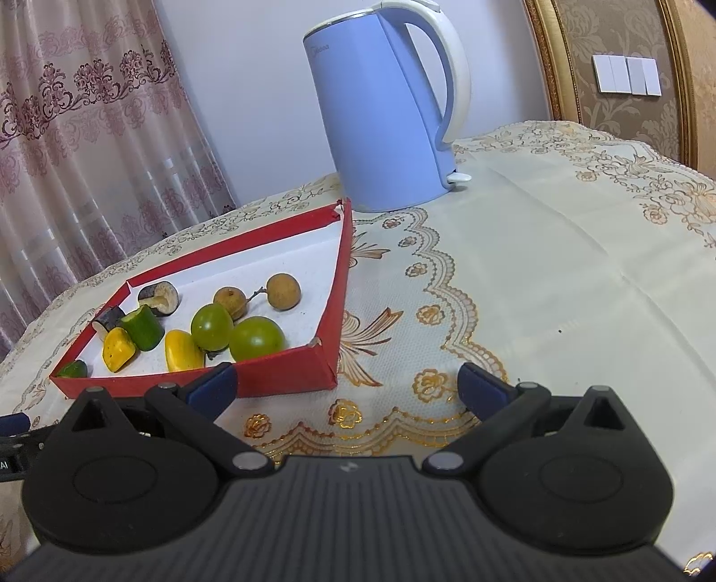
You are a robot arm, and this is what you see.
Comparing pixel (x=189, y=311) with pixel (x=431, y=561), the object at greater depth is pixel (x=189, y=311).
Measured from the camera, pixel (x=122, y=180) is 0.936 m away.
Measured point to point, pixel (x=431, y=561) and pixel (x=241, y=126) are 1.325 m apart.
